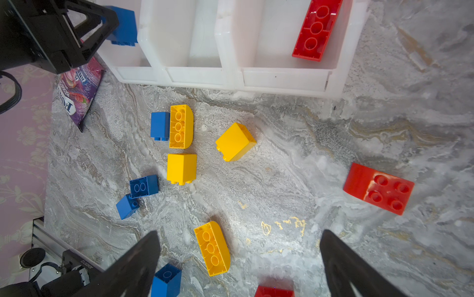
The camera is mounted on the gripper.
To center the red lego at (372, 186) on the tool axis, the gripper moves 13.6 cm to the right and 2.1 cm down.
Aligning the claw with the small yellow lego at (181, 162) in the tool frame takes 8.4 cm to the left and 4.4 cm down.
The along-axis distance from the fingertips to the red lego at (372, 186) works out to 7.1 cm.
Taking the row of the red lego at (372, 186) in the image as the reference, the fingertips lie below it.
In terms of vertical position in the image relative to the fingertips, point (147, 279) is further down.
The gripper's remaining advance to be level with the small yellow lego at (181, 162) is 14.9 cm.
